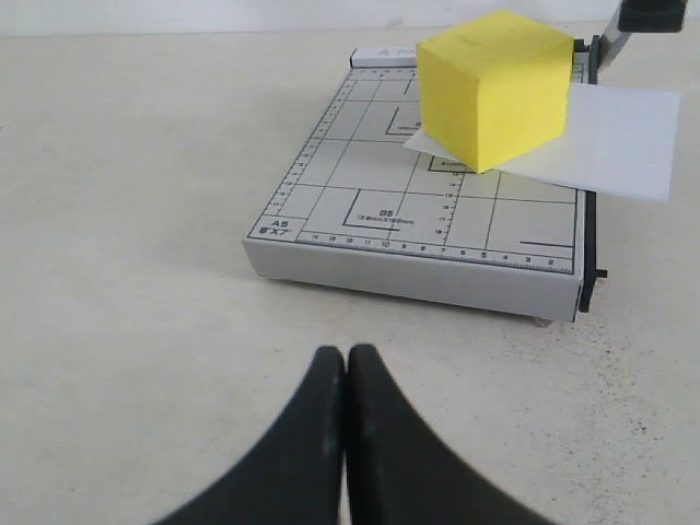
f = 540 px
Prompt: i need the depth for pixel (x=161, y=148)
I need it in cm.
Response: Roughly 48.1 centimetres

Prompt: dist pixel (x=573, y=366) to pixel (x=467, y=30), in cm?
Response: Roughly 19.2 centimetres

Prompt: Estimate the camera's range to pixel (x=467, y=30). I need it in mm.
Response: Roughly 311 millimetres

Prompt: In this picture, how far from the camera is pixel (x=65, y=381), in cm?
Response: Roughly 30.5 centimetres

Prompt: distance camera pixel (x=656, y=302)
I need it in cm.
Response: Roughly 27.1 centimetres

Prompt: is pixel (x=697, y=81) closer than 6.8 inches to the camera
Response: No

